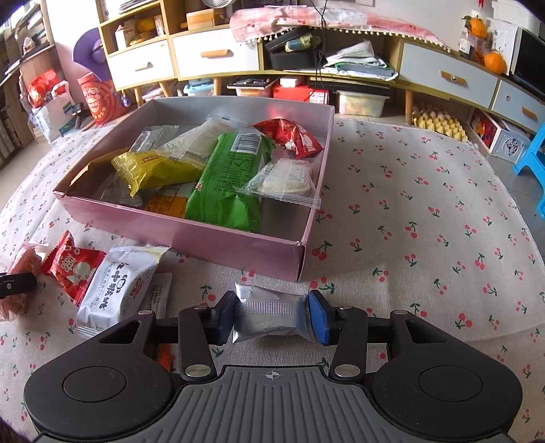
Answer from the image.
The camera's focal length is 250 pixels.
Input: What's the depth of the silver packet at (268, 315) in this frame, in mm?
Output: 118
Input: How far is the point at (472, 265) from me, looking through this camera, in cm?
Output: 17.0
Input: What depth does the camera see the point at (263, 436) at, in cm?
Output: 3.7
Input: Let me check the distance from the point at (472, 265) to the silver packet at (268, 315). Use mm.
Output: 183
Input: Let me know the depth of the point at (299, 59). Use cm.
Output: 78.7
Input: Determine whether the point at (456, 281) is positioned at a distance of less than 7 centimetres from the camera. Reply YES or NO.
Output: NO
